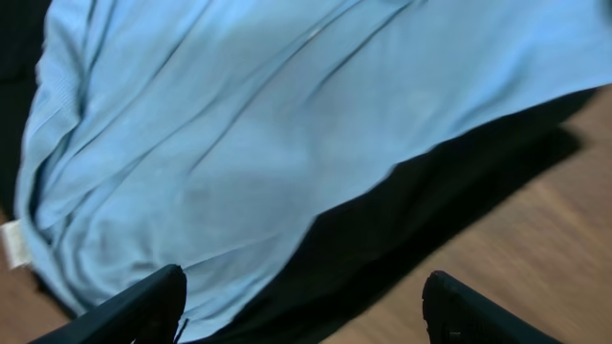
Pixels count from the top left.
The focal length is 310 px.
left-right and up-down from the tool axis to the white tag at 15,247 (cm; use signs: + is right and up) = (-19, -6)
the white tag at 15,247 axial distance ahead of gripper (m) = 0.09
